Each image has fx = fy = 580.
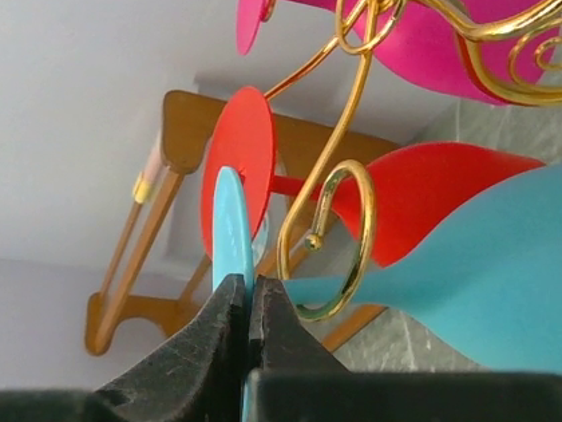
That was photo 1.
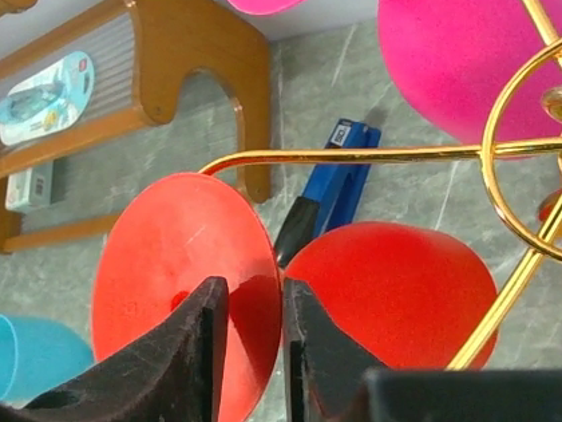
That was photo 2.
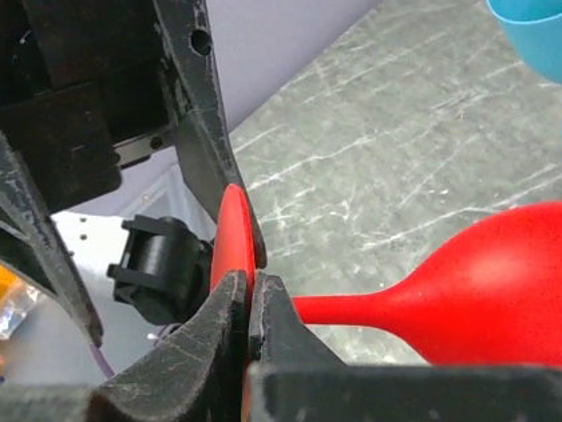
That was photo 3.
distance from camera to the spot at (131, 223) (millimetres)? As far as I can tell, the spot at (131, 223) is 529 millimeters from the camera.
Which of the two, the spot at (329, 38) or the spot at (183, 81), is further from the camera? Comparing how far the spot at (329, 38) and the spot at (183, 81) are from the camera, the farther is the spot at (329, 38).
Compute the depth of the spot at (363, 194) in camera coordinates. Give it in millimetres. The z-distance from the camera to the spot at (363, 194) is 592 millimeters.
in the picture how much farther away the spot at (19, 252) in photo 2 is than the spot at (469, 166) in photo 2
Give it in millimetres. Taking the spot at (469, 166) in photo 2 as the reference, the spot at (19, 252) in photo 2 is farther away by 388 millimeters.
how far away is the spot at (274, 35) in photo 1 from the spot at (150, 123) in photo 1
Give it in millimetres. The straight-line distance between the spot at (150, 123) in photo 1 and the spot at (274, 35) in photo 1 is 204 millimeters.
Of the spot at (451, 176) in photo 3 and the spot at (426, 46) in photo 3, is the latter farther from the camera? Yep
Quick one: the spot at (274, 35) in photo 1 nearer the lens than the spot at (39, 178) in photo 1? Yep
